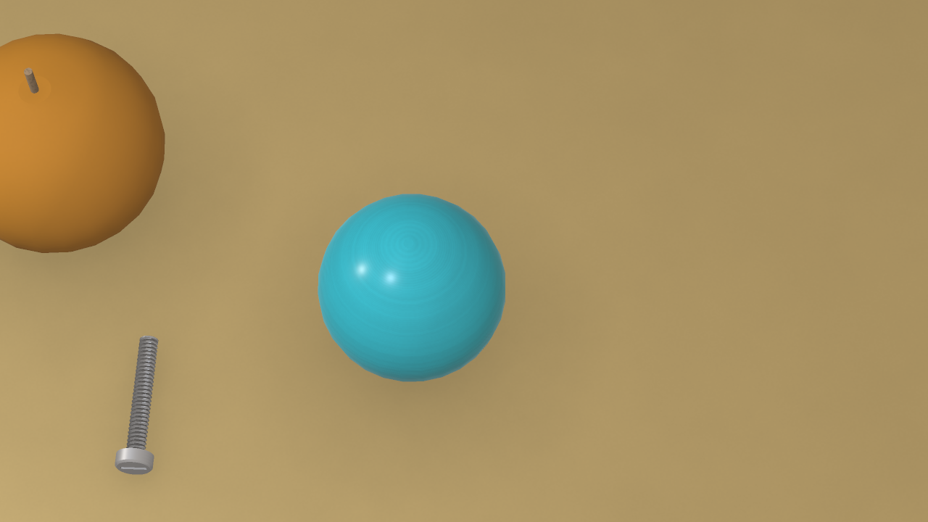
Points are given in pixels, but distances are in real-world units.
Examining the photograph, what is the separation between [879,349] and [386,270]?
0.160 meters

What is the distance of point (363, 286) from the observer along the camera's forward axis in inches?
24.53

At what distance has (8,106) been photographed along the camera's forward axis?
0.640 metres

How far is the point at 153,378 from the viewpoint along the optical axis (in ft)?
2.167

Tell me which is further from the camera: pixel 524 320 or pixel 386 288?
pixel 524 320

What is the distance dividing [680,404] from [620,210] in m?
0.070

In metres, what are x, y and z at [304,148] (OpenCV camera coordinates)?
(-0.052, -0.037, 0.704)

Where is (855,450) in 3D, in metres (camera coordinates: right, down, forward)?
(0.119, 0.058, 0.652)

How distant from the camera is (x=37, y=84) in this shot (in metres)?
0.642

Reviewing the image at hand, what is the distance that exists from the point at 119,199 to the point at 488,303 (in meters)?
0.118

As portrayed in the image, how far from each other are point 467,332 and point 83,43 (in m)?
0.151

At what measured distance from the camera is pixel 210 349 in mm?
671

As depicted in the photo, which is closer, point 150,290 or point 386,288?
point 386,288

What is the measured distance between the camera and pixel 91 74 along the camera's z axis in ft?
2.126

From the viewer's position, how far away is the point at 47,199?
25.24 inches

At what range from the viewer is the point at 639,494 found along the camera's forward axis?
64.6 centimetres
